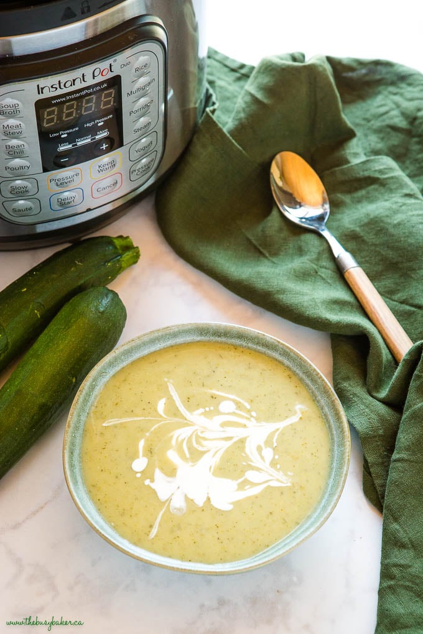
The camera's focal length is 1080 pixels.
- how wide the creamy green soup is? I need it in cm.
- 15.3 cm
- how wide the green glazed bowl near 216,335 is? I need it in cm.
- 17.5 cm
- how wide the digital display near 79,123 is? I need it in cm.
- 5.6 cm
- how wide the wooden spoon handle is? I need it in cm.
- 1.4 cm
